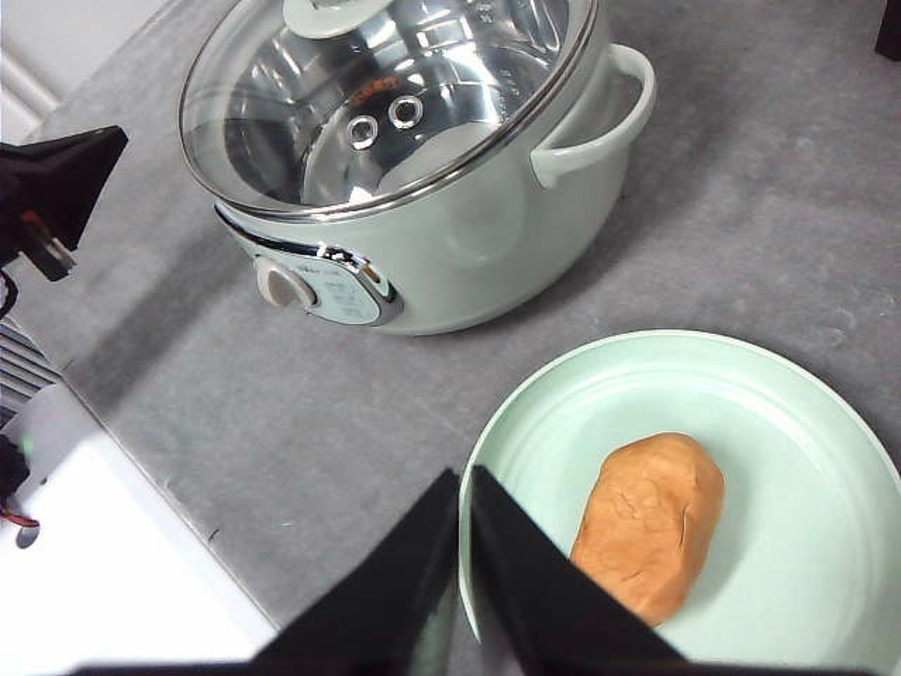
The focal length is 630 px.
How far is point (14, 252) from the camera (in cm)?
37.4
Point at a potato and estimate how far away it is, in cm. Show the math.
Pixel: (649, 524)
Endpoints: (588, 501), (710, 545)
Span in the image = √((710 − 588)² + (545 − 501)²) = 130 px
Real span ≈ 5.5 cm
Depth = focal length × real span / span in the image = 630 × 5.5 / 130 = 26.7 cm
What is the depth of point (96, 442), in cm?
46.1
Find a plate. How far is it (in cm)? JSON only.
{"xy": [831, 423], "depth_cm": 29.6}
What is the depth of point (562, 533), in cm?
32.7
